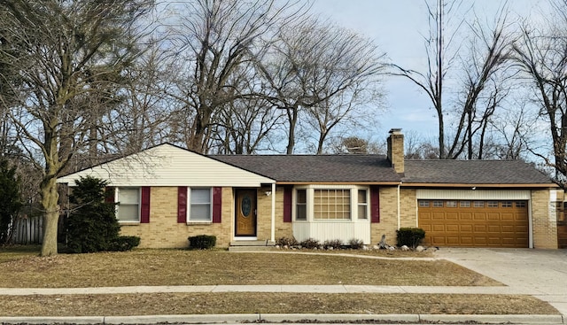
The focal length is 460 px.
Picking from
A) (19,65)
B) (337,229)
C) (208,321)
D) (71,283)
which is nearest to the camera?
(208,321)

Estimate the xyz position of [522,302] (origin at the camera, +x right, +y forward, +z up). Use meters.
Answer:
(4.72, 9.01, -2.76)

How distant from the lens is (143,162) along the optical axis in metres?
17.1

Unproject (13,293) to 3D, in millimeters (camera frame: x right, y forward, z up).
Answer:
(-5901, 9977, -2868)

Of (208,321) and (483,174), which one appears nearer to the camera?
(208,321)

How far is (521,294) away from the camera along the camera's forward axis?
32.6 ft

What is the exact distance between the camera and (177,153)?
19.2 metres

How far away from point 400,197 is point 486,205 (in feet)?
12.7

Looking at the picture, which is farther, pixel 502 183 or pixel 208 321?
pixel 502 183

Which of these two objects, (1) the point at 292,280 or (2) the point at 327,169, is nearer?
(1) the point at 292,280

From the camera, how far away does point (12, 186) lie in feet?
65.8

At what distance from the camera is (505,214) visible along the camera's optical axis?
20.2 meters

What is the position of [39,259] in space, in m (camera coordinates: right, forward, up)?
(-7.72, 14.42, -3.05)

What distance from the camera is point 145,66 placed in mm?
16391

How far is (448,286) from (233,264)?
20.5ft

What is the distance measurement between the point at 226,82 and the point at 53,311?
2540 cm

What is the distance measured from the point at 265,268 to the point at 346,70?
21.7 metres

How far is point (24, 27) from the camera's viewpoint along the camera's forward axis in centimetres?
1303

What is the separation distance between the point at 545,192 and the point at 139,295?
17.9 metres

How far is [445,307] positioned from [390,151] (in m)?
13.4

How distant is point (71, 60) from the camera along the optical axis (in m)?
14.1

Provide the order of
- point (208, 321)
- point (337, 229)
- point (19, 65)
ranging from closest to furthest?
point (208, 321)
point (19, 65)
point (337, 229)

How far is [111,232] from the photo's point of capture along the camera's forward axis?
57.1ft
